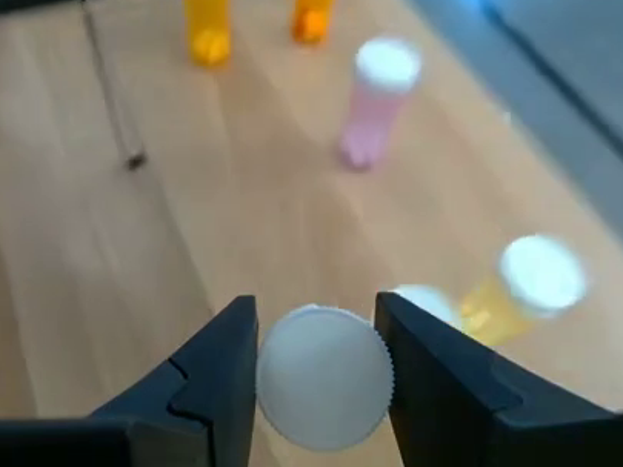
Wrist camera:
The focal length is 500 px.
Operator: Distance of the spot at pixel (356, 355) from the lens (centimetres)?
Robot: approx. 9.2cm
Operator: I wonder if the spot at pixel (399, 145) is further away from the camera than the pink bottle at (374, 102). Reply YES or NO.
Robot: YES
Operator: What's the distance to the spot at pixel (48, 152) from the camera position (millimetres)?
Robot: approx. 409mm
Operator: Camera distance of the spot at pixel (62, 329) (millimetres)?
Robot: approx. 339mm
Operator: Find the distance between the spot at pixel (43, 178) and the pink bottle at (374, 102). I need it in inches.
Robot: approx. 12.1in
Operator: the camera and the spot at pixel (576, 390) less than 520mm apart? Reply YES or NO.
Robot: YES
